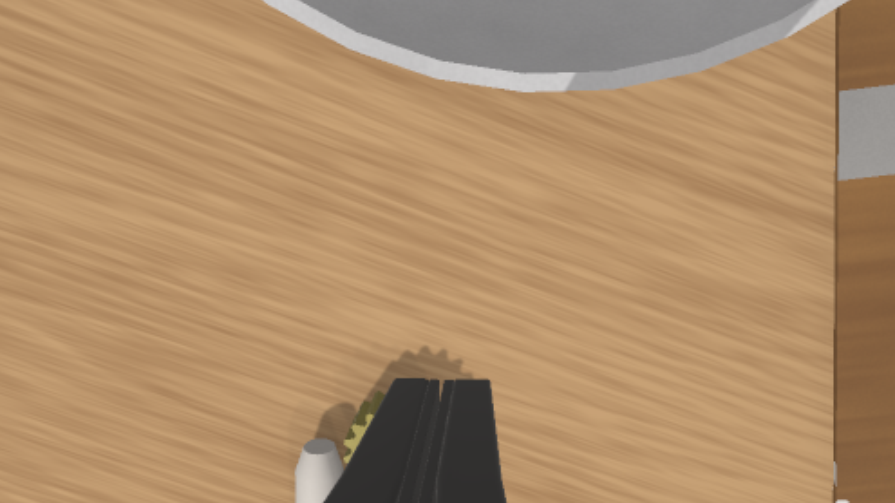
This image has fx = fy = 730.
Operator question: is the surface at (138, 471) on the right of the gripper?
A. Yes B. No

B. No

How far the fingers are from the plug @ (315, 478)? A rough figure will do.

4 inches

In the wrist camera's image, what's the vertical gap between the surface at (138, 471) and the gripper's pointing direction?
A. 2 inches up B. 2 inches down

B. 2 inches down

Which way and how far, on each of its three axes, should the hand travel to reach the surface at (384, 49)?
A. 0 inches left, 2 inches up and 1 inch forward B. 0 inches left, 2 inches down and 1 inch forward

A. 0 inches left, 2 inches up and 1 inch forward

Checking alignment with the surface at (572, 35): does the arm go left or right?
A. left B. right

B. right

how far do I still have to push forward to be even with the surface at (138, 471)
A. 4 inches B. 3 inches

B. 3 inches

